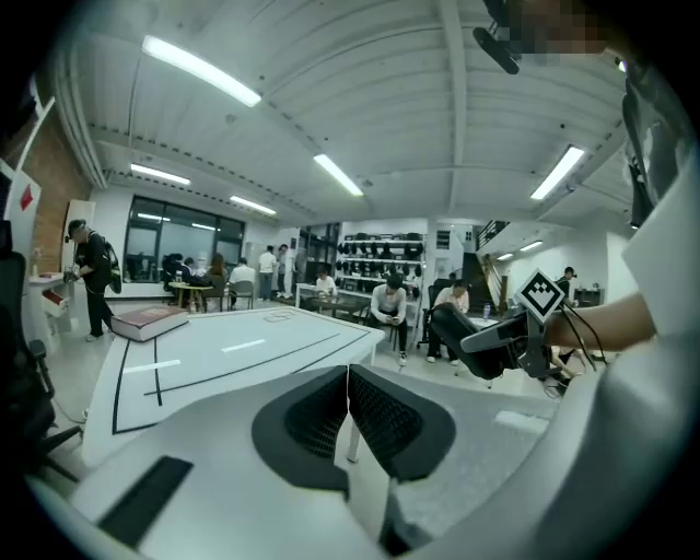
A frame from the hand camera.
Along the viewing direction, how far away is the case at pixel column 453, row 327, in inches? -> Around 10.0 inches.
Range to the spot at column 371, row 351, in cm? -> Around 58.2 centimeters.
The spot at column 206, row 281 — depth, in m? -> Around 1.776 meters.
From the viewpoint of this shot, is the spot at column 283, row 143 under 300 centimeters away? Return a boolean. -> True
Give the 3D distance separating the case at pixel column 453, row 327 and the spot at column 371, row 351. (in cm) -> Around 38.9 centimeters.
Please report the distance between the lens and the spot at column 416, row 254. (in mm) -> Around 3152 millimeters.
